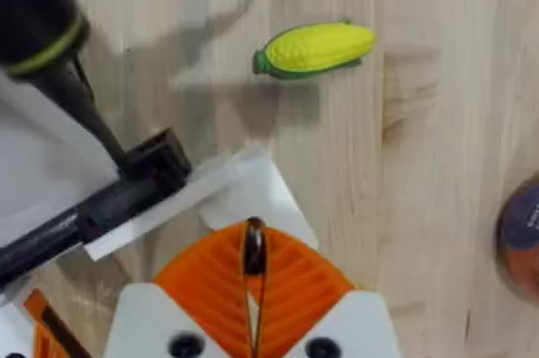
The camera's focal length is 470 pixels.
The toy corn cob at column 319, row 48 less wide than 50 millimetres?
Options: No | Yes
Answer: Yes
Quick question, how long is the toy corn cob at column 319, row 48?
Options: 180 millimetres | 93 millimetres
Answer: 93 millimetres
